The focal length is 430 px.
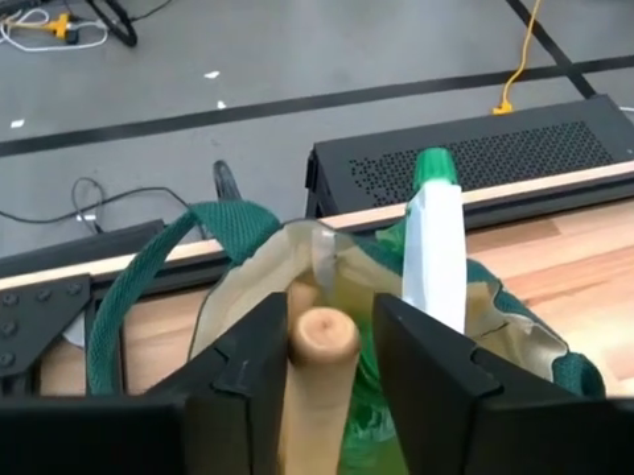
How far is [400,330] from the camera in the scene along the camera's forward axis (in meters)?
0.08

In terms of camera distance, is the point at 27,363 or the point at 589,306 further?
the point at 589,306

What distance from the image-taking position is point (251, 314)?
0.297 ft

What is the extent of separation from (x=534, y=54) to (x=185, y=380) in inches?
88.06

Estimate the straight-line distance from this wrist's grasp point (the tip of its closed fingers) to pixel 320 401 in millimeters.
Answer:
21

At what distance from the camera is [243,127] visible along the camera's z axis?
1551 millimetres

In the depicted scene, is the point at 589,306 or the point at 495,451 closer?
the point at 495,451

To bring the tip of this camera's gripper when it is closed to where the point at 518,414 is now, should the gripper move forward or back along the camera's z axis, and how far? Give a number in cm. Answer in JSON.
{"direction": "back", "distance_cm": 6.1}

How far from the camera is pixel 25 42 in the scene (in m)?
1.69

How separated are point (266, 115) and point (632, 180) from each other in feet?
4.45

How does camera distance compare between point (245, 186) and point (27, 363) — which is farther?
point (245, 186)

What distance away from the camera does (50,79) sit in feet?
5.25

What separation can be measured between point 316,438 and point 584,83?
216.2 centimetres

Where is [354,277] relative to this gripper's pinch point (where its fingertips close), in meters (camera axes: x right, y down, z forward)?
(0.010, -0.005, 0.055)

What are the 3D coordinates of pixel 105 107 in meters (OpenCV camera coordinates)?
(-0.791, -0.485, 1.547)

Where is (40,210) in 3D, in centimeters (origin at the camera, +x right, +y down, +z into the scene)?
(-88.1, -8.6, 130.5)

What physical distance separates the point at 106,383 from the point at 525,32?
2.31 m

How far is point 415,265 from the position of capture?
154mm

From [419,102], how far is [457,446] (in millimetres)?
1762

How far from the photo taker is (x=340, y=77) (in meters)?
1.74

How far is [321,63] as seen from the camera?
176.4 centimetres

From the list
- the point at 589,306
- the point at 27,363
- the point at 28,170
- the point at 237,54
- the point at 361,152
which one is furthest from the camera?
the point at 237,54

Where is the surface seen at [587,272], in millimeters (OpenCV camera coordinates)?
(215, 28, 350)

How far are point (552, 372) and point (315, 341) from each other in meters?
0.10

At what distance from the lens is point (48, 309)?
27.1 cm

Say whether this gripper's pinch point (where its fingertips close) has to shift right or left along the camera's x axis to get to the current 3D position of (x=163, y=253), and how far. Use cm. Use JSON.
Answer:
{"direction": "left", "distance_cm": 7.5}

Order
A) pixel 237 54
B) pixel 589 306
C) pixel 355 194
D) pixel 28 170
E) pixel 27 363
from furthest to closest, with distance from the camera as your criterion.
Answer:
pixel 237 54
pixel 28 170
pixel 355 194
pixel 589 306
pixel 27 363
